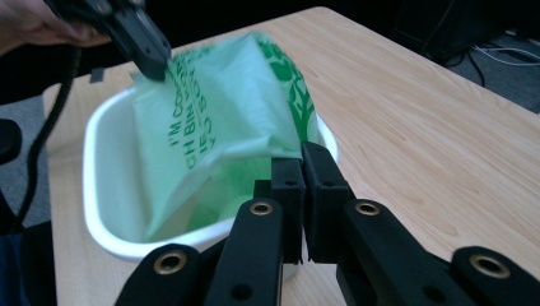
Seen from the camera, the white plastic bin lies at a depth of 14 cm.
